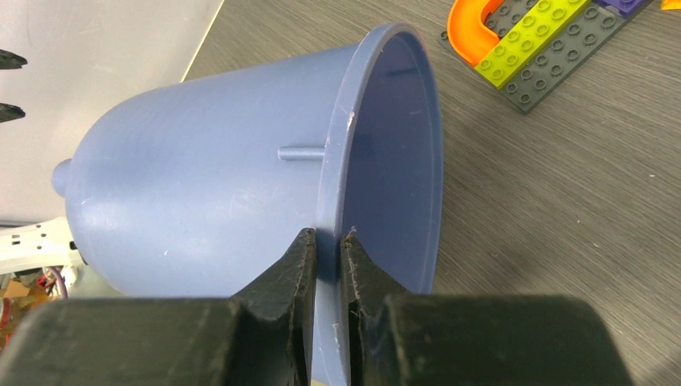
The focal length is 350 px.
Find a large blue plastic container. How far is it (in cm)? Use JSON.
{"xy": [242, 156], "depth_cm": 16.8}
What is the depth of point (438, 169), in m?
0.285
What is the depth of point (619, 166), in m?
0.270
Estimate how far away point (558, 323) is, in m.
0.033
